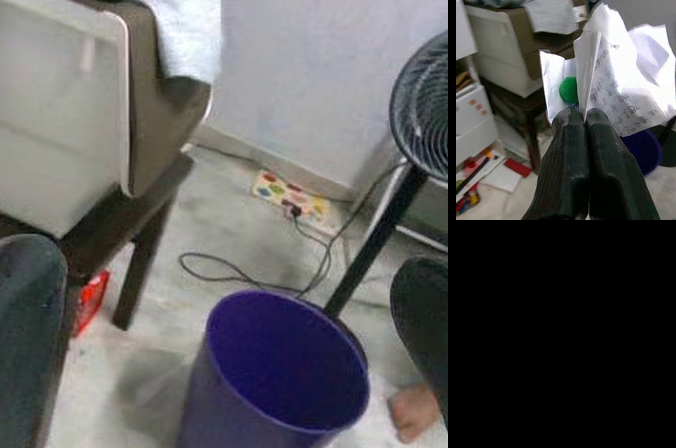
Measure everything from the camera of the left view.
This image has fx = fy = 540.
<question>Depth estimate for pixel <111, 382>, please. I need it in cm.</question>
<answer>Approximately 106.6 cm.</answer>
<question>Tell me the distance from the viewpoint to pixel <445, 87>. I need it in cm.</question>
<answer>Approximately 92.2 cm.</answer>
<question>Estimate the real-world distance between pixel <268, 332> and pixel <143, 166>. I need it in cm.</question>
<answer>Approximately 51.9 cm.</answer>
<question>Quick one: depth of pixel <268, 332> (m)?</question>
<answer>Approximately 1.000 m.</answer>
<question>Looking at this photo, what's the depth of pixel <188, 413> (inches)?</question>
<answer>Approximately 35.5 in.</answer>
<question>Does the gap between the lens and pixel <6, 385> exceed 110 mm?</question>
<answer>No.</answer>
